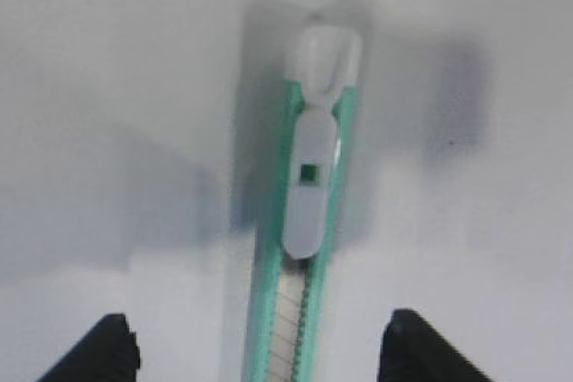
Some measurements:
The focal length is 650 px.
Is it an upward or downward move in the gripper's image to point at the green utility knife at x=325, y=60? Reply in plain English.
Judging by the wrist camera, the tool tip reaches alignment with the green utility knife at x=325, y=60 by moving up.
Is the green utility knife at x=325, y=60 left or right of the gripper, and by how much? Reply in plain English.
Compared with the fingertips, the green utility knife at x=325, y=60 sits off to the side by 1.5 cm to the right.
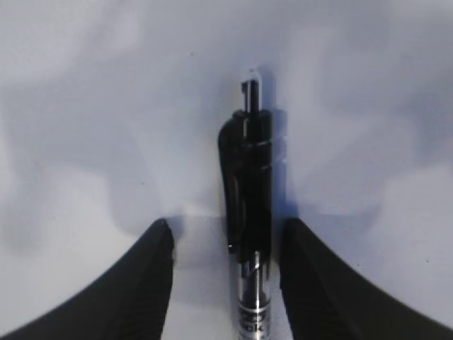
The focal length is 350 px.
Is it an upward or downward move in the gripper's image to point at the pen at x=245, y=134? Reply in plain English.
Judging by the wrist camera, the tool tip reaches alignment with the pen at x=245, y=134 by moving up.
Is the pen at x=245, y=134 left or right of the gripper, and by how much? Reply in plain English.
Compared with the fingertips, the pen at x=245, y=134 sits off to the side by 0.6 cm to the right.
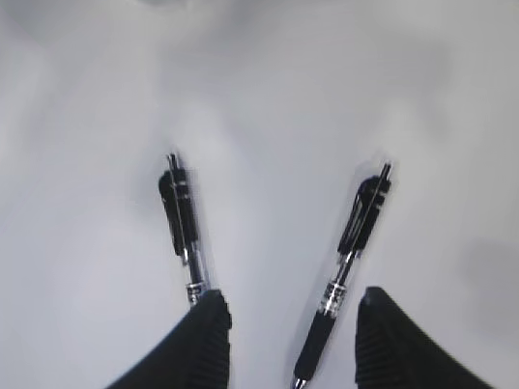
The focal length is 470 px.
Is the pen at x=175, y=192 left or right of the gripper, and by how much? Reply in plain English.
Compared with the fingertips, the pen at x=175, y=192 sits off to the side by 6.1 cm to the left.
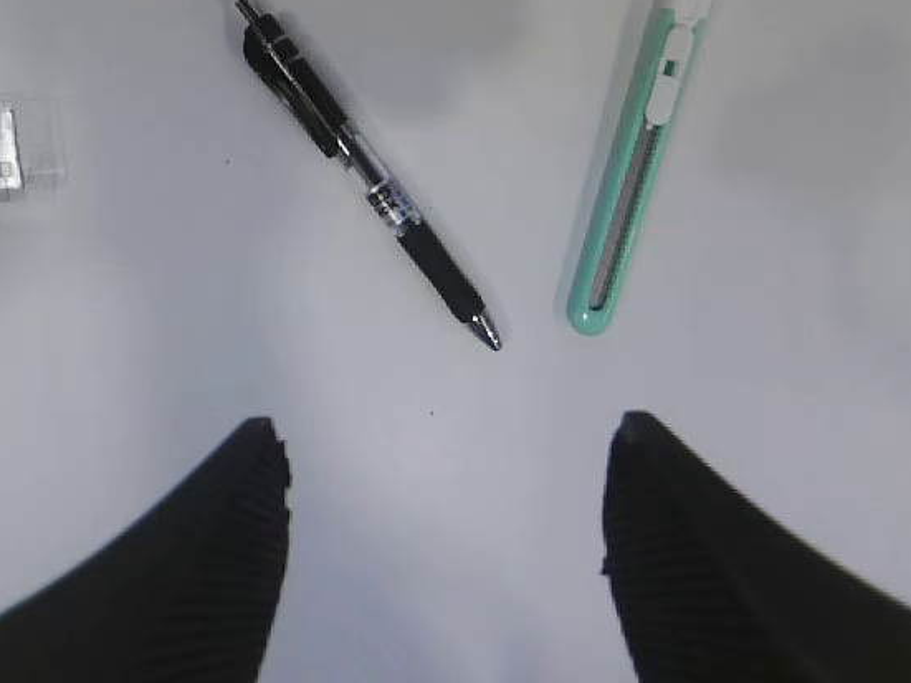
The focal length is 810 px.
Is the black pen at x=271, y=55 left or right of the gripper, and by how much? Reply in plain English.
Compared with the fingertips, the black pen at x=271, y=55 sits off to the side by 5.2 cm to the left.
